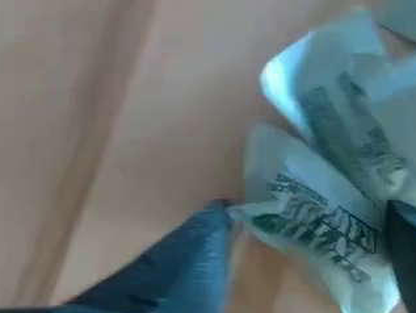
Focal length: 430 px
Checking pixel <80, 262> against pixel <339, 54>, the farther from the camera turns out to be pixel <80, 262>.
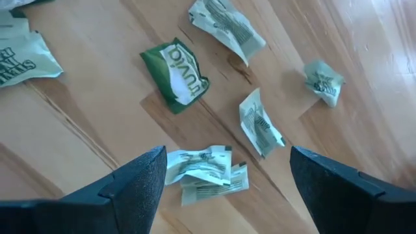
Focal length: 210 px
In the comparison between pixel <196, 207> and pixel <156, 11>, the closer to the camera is pixel <156, 11>.
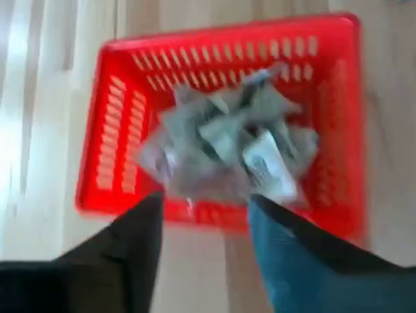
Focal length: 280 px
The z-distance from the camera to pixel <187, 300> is 188 millimeters.
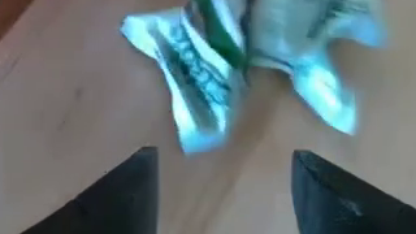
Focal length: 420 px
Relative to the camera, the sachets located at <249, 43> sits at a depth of 162 millimeters.
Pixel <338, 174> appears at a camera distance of 92 millimeters.
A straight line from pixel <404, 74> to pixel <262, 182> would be 92 millimeters long.
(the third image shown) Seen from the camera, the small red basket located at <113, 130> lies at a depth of 185 millimeters.
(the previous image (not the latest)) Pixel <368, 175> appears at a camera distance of 181 millimeters.
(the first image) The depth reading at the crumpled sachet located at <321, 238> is 91 millimeters.
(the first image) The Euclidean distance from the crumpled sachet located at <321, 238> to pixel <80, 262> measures 58 millimeters.
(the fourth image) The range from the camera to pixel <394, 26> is 203 millimeters.
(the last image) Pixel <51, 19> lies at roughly 142 millimeters from the camera.
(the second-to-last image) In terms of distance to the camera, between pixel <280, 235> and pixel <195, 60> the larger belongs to pixel <195, 60>.
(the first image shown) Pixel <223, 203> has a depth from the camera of 103 millimeters.
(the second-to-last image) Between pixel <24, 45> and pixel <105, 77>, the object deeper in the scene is pixel <24, 45>.
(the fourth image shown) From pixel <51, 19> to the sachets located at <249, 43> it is 73 millimeters.
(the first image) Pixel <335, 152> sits 91 millimeters from the camera.
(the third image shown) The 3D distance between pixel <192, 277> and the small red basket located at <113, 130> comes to 113 millimeters.
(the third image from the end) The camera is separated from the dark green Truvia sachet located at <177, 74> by 159 millimeters.
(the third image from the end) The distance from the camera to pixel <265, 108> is 187 millimeters.
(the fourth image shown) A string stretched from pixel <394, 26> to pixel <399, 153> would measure 61 millimeters.
